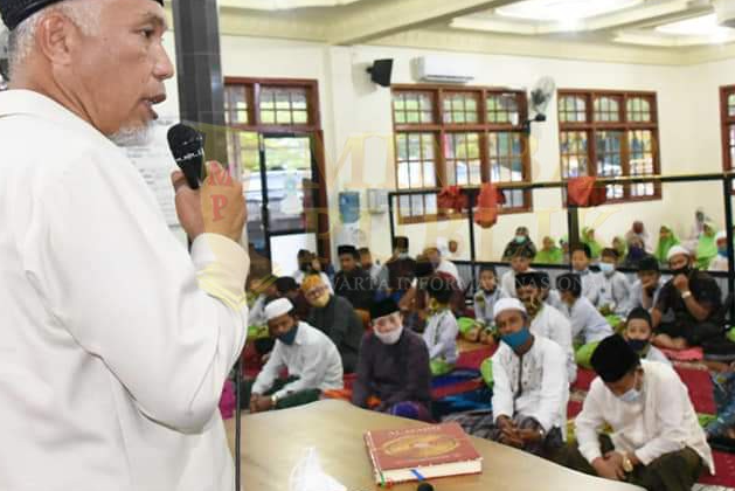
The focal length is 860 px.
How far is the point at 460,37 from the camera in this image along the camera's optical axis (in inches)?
427

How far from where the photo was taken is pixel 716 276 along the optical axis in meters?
6.83

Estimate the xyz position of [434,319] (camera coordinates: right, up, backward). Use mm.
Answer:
(482, -533, -6228)

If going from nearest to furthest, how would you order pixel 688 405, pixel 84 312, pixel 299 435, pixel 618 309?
pixel 84 312, pixel 299 435, pixel 688 405, pixel 618 309

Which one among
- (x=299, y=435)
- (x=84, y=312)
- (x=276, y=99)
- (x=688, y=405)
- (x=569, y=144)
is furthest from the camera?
(x=569, y=144)

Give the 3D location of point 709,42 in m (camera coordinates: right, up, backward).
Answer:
(5.25, 3.11, -12.86)

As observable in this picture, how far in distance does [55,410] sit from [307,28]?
8970mm

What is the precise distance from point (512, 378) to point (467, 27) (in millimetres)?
7237

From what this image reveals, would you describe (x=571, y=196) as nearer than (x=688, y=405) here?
No

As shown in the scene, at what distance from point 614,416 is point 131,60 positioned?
309 cm

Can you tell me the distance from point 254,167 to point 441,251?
6.99 ft

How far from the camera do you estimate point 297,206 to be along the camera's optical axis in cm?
947

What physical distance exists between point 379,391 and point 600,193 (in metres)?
3.52

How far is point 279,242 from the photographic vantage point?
9287 mm

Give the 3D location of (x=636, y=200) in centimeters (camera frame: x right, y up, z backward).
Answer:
(402, 67, -1268)

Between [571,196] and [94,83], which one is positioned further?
[571,196]

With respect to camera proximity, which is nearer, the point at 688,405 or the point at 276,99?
the point at 688,405

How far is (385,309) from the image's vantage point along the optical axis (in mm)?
4584

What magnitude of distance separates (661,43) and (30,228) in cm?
1310

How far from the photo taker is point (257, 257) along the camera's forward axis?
7748mm

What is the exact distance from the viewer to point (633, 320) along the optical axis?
4.60m

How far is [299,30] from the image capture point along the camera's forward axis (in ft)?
31.1

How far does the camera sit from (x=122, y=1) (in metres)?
1.05
